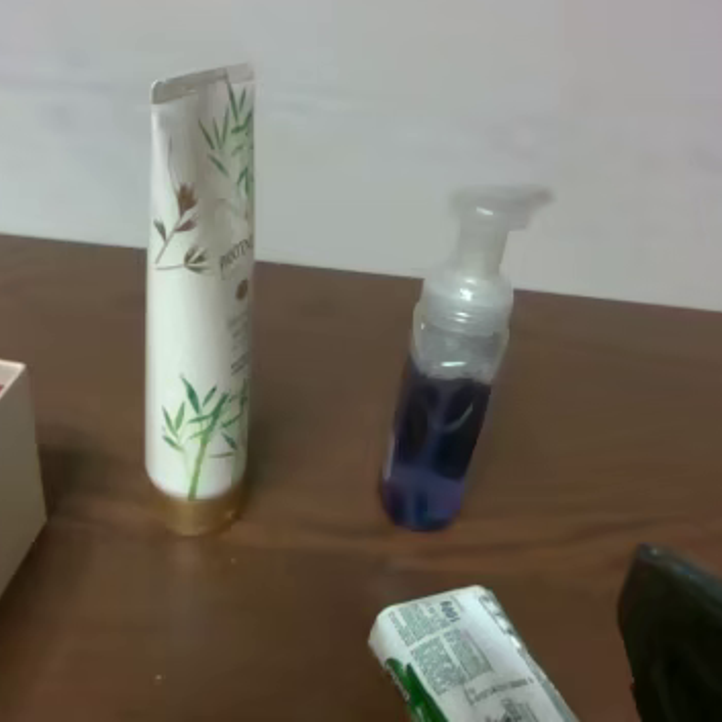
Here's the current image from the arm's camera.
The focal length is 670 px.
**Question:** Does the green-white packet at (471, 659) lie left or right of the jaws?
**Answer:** right

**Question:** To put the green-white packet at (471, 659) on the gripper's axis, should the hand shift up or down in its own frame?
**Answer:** down

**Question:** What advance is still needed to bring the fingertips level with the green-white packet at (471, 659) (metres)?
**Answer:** 0.104m

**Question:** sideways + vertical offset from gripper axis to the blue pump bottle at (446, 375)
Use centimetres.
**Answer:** right by 6.8cm, down by 6.2cm

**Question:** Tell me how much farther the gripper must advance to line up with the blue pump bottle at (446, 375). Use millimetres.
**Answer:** 194mm

